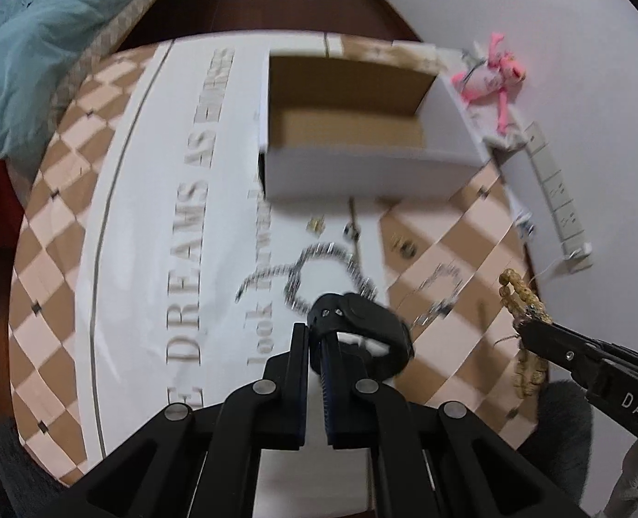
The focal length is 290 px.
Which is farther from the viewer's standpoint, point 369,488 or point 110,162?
point 110,162

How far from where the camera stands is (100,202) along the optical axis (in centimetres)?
20.6

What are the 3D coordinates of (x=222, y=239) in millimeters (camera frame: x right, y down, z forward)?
(-76, -16, 216)

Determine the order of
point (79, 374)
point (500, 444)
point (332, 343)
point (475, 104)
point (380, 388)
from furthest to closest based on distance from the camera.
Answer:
point (475, 104) > point (79, 374) > point (332, 343) > point (380, 388) > point (500, 444)

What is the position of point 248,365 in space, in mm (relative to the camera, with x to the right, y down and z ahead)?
(-51, 78, 192)

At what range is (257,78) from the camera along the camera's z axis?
27.5 cm

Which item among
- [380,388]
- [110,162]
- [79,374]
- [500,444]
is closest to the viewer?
[500,444]

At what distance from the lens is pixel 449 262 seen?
24.1 cm

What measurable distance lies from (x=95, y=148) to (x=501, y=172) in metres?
1.040

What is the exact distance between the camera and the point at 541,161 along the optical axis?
0.600 meters

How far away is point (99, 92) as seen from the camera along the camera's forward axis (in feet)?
0.797

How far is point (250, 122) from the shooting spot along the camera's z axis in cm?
25.3

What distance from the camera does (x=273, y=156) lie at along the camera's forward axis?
0.564ft

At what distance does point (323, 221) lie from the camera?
0.233 meters

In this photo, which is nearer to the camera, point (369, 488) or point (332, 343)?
point (332, 343)

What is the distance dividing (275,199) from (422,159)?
12.2 cm

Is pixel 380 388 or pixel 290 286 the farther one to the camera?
pixel 290 286

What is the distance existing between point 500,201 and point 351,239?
0.195m

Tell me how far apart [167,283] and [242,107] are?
0.626 feet

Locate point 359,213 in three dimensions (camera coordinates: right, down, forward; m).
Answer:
(0.035, -0.039, 0.241)

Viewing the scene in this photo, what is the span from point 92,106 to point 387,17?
5.518ft

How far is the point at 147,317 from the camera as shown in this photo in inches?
7.40

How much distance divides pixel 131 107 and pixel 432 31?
129.2 cm
